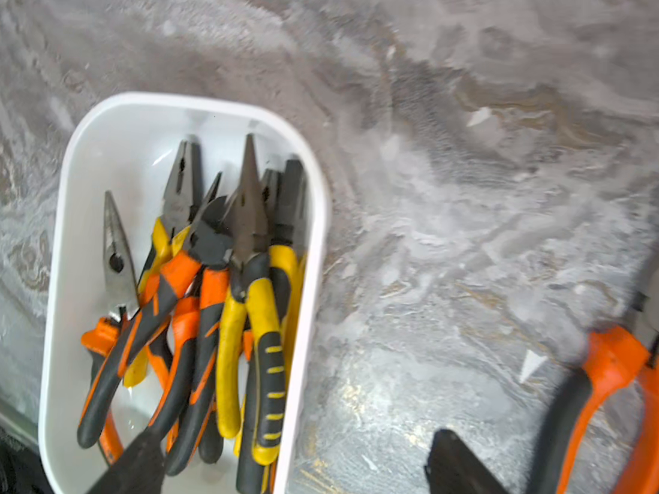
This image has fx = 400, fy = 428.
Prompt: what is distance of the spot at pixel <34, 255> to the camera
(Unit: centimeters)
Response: 32.2 centimeters

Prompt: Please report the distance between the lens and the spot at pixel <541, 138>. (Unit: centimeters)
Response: 22.7 centimeters

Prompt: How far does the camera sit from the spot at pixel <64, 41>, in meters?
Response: 0.298 meters

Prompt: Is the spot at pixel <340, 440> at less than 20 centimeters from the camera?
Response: no

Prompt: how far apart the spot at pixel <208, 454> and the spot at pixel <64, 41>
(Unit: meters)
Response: 0.310 meters

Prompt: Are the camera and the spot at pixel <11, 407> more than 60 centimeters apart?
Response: no

